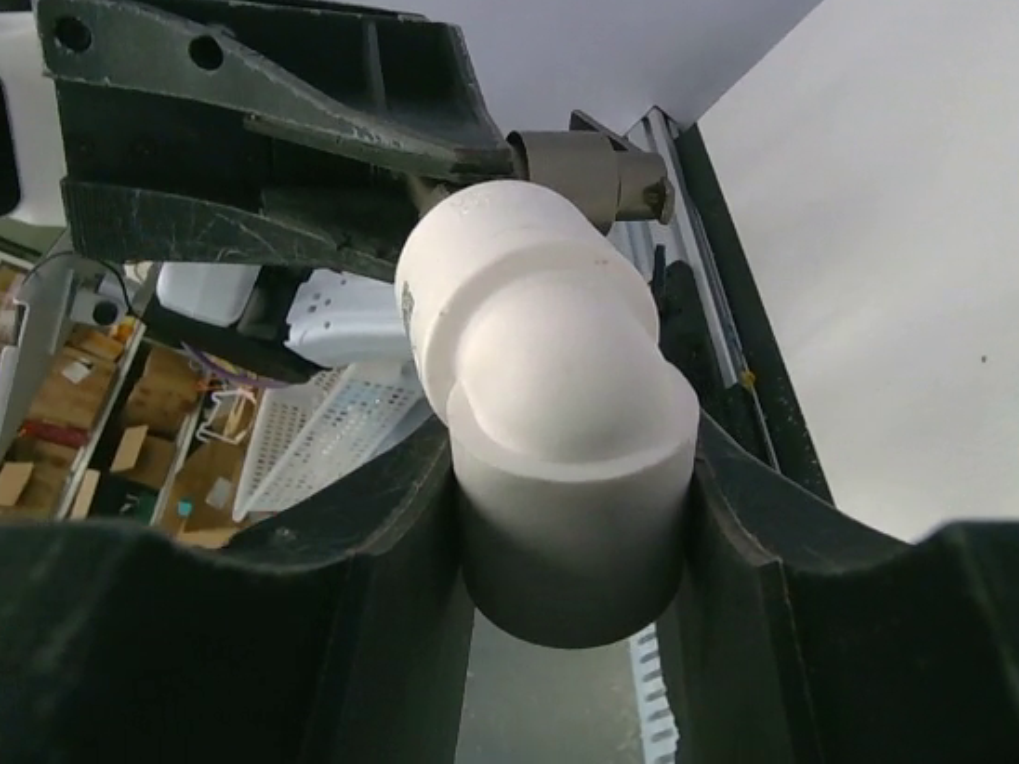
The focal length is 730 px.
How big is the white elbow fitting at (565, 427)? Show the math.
Real size ≈ 7.3 cm
Edge pixels: (506, 181), (617, 638)
Apparent size = √((617 - 506)² + (638 - 181)²) = 470 px
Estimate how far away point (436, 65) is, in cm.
20.1
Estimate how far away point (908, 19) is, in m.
0.496
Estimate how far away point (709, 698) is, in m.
0.098
